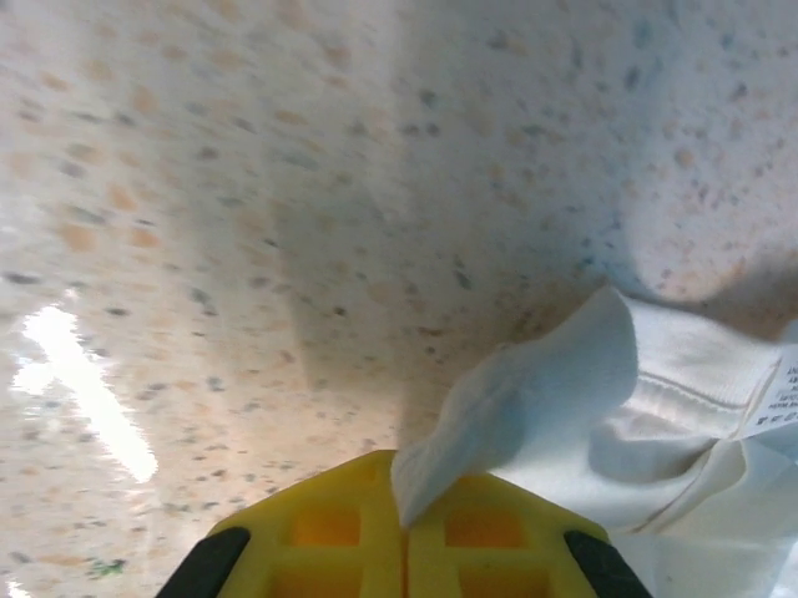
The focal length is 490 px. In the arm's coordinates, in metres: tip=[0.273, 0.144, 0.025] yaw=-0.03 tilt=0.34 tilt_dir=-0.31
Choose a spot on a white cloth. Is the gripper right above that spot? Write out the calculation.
White cloth: pixel (614, 416)
Going straight down, the gripper lands at: (381, 416)
Error right in the image ~ 0.057 m
Error up in the image ~ -0.010 m
Image right, in the arm's axes = (cos(yaw), sin(yaw)) = (cos(-0.03), sin(-0.03)) = (1.000, -0.030)
Image up, in the arm's axes = (-sin(yaw), cos(yaw)) = (0.030, 1.000)
Move = error right * image right + error up * image up = 0.057 * (1.000, -0.030) + (-0.010) * (0.030, 1.000) = (0.057, -0.012) m
New position = tip + move = (0.273, 0.144) + (0.057, -0.012) = (0.330, 0.132) m
Length of the move = sqrt(0.057**2 + (-0.012)**2) = 0.058 m
Lined up (within 0.02 m)? 0.058 >= 0.02, so no
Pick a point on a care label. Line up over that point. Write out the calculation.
Care label: pixel (777, 410)
Going straight down, the gripper lands at: (381, 416)
Error right in the image ~ 0.108 m
Error up in the image ~ -0.019 m
Image right, in the arm's axes = (cos(yaw), sin(yaw)) = (cos(-0.03), sin(-0.03)) = (1.000, -0.030)
Image up, in the arm's axes = (-sin(yaw), cos(yaw)) = (0.030, 1.000)
Move = error right * image right + error up * image up = 0.108 * (1.000, -0.030) + (-0.019) * (0.030, 1.000) = (0.107, -0.022) m
New position = tip + move = (0.273, 0.144) + (0.107, -0.022) = (0.380, 0.122) m
Length of the move = sqrt(0.107**2 + (-0.022)**2) = 0.109 m
Lined up already (within 0.02 m)? 0.109 >= 0.02, so no
